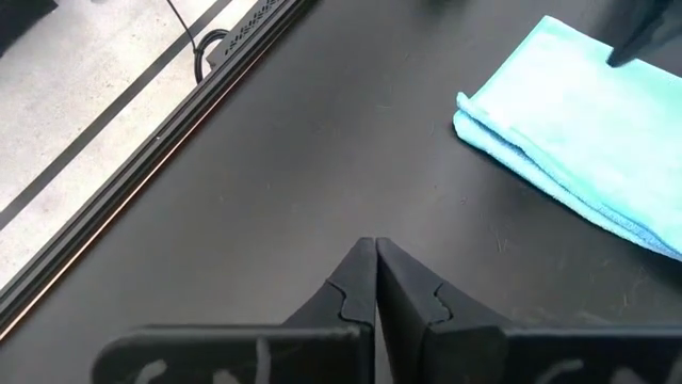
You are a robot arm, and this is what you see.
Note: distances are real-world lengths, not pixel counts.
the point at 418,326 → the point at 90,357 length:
15.0 in
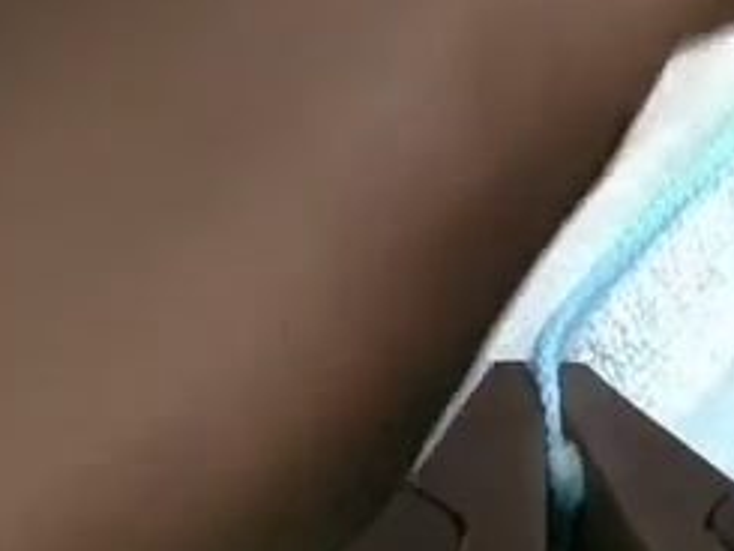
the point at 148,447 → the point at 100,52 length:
3.8 in
